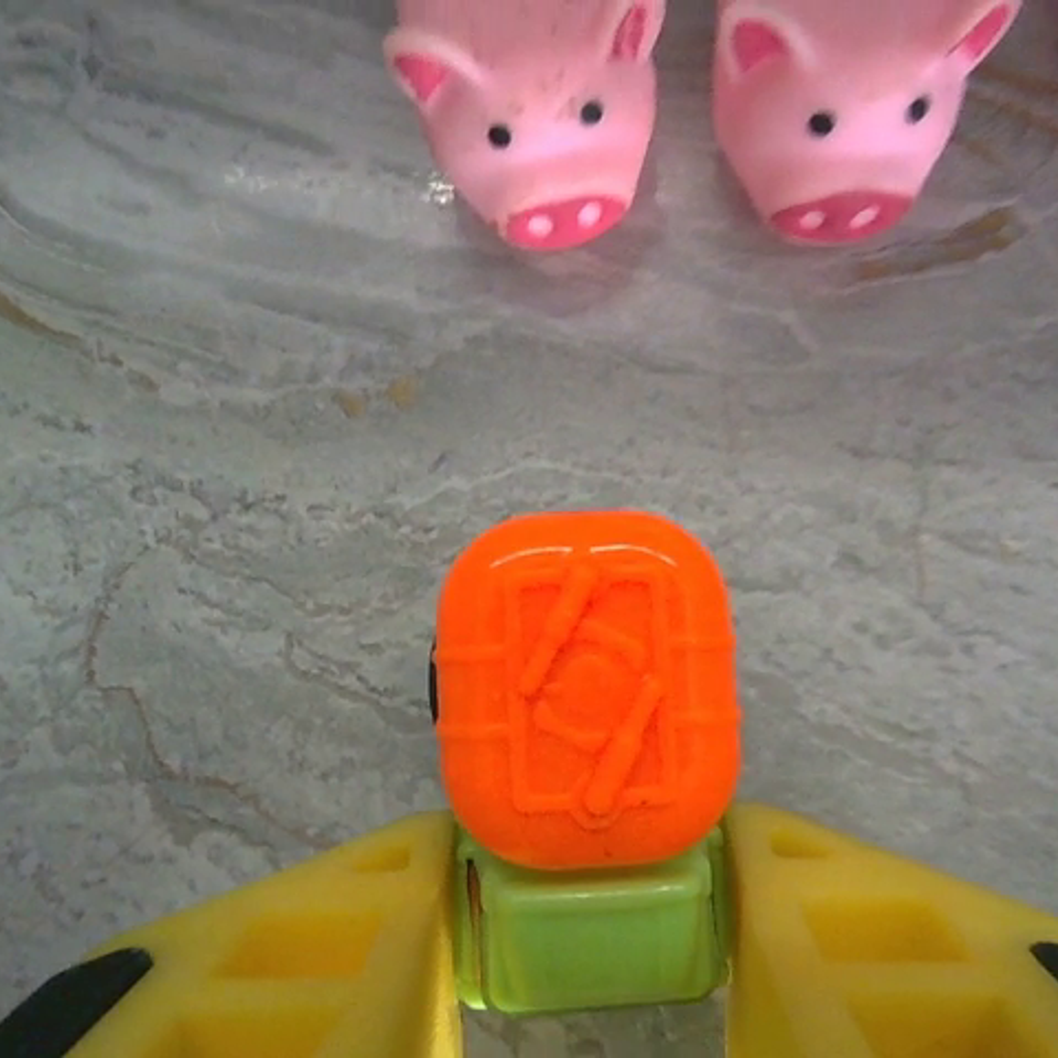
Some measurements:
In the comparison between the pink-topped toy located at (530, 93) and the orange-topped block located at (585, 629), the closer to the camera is the orange-topped block.
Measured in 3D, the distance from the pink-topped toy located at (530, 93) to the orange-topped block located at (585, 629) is 6.5 centimetres.
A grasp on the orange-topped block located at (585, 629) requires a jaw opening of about 2.6 centimetres.
